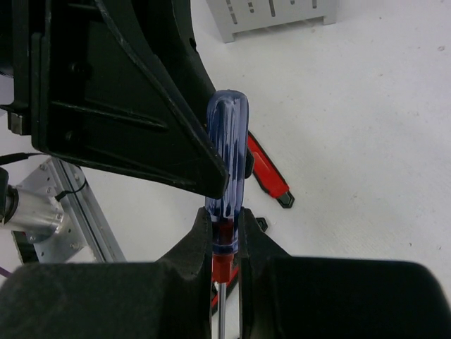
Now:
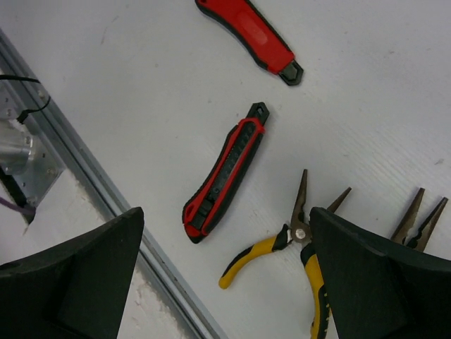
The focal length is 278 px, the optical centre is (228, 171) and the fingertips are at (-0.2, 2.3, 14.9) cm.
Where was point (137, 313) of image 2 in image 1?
out of view
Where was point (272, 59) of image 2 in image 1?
[273, 188]
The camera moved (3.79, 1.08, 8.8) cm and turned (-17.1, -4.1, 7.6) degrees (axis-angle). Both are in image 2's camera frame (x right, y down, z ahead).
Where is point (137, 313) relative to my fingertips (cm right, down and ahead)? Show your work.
Match in image 1: out of view, so can't triangulate
Depth by eye ≈ 33.2 cm
Right of the camera ≈ -11.1 cm
Down from the camera ≈ 17.1 cm
Offset = (right, down, depth) - fingertips = (-11.1, 17.1, 33.2) - (-0.2, 2.3, 14.9) = (-10.9, 14.8, 18.3) cm
Between the fingers? no
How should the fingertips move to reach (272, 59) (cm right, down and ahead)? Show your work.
Match in image 1: (273, 188)
Lens distortion: small
Without the rotation = (273, 188) rotated by (17.1, 4.1, -7.6) degrees = (292, 96)
Shift in y = 96 - 59 = 37 px
Pixels from centre = 96 - 171 = -75 px
Depth = (focal length * move down - pixels from centre * move ahead) / shift = (278 * 1.08 - (-75) * 8.8) / 37 = (300.24 - (-660)) / 37 = 960.24 / 37 = 26.0 cm
Right of the camera = (x - centre x) * depth / focal length = (272 - 228) * 26.0 / 278 = 4.1 cm
Down from the camera = (y - centre y) * depth / focal length = (59 - 171) * 26.0 / 278 = -10.5 cm
Offset = (right, down, depth) - fingertips = (4.1, -10.5, 26.0) - (-0.2, 2.3, 14.9) = (4.3, -12.8, 11.1) cm
Between the fingers? no
